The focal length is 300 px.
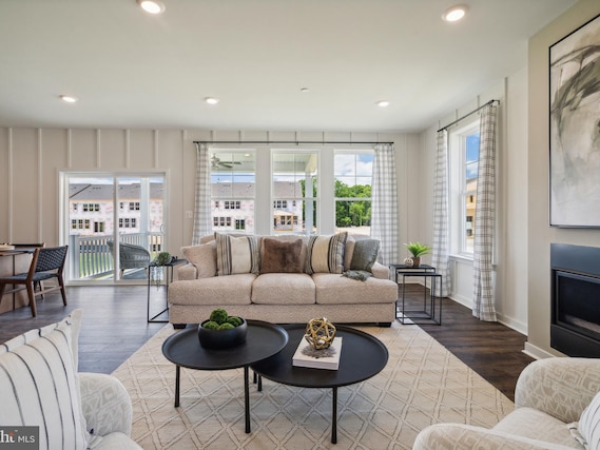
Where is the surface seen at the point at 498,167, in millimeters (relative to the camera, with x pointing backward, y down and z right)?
(-3305, -636, 2173)

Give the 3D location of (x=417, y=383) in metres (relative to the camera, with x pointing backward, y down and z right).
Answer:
(-2.07, 1.08, 0.80)

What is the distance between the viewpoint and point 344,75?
3.10 m

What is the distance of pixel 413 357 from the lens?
2.44m

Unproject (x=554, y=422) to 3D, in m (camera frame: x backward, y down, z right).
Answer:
(-1.03, 0.67, 0.87)

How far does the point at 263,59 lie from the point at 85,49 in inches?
59.8

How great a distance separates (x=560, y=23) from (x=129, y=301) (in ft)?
17.2

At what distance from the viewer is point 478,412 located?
5.67 feet

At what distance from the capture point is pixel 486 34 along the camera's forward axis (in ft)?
7.92

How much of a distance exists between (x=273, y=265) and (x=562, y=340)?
8.53 feet

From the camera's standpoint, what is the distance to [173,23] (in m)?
2.31

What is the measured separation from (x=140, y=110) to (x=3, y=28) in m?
1.75

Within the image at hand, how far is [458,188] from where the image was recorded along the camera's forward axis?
4289 mm

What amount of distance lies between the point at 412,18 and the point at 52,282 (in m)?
6.12

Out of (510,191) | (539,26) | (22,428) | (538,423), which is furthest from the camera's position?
(510,191)

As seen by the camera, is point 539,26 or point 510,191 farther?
point 510,191

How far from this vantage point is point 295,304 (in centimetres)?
302

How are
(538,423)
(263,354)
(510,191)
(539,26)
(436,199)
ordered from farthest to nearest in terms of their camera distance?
(436,199) → (510,191) → (539,26) → (263,354) → (538,423)

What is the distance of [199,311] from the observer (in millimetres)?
3013

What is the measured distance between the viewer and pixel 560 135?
2132mm

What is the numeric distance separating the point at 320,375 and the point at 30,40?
3.40 meters

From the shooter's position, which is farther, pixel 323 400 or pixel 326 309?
pixel 326 309
